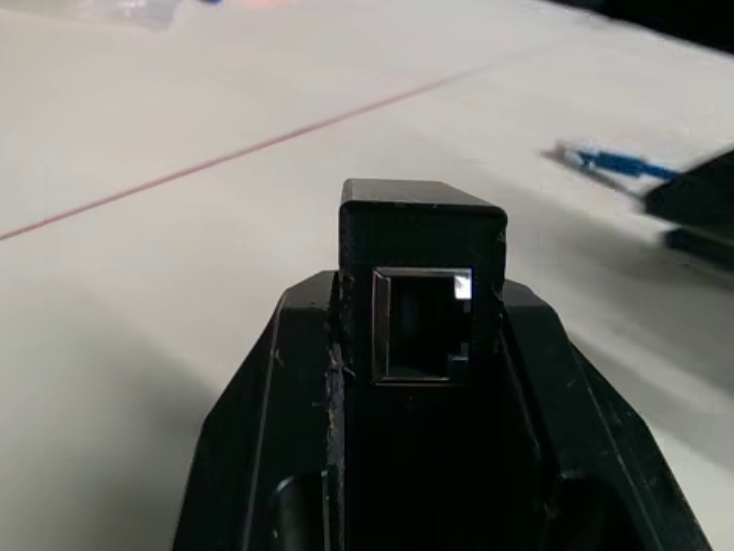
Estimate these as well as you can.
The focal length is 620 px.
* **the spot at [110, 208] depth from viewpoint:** 0.191m
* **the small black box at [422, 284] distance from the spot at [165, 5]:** 0.348m
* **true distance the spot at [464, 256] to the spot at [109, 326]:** 0.108m
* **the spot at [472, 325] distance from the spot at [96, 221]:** 0.147m
